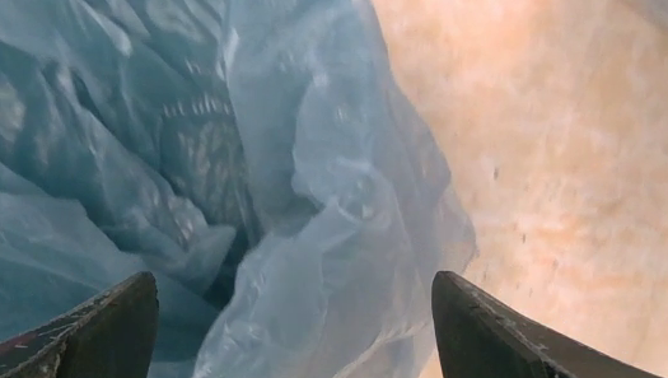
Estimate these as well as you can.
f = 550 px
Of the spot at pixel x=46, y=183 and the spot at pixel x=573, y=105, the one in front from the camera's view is the spot at pixel x=46, y=183.
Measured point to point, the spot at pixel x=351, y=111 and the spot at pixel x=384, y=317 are 7 centimeters apart.
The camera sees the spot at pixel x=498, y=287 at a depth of 43 centimeters.
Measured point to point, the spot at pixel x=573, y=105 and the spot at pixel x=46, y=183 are 39 centimeters apart.
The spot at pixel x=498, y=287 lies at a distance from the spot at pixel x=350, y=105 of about 29 centimeters.
